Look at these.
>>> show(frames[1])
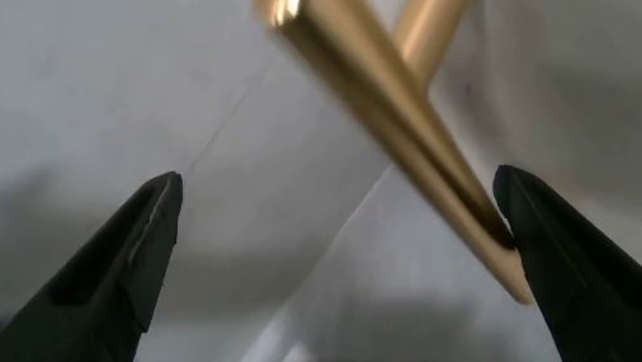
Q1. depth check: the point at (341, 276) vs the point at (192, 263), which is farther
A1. the point at (341, 276)

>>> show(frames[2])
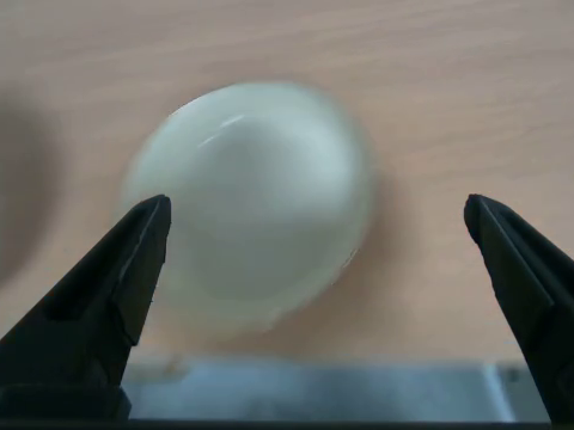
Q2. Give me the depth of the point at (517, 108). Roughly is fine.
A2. about 245 mm

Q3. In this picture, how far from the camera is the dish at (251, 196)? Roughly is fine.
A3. about 259 mm

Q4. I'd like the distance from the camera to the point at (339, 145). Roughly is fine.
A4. about 253 mm

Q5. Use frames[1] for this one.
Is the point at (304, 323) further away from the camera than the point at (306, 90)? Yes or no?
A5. yes

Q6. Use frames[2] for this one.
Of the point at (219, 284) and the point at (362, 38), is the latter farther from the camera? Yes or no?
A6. yes

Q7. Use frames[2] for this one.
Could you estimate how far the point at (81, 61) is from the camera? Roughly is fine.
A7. about 351 mm

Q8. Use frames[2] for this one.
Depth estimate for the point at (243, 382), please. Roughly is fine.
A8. about 205 mm

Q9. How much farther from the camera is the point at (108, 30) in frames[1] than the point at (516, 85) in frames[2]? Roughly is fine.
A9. 227 mm

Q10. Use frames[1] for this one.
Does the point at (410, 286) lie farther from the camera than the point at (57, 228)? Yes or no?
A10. yes

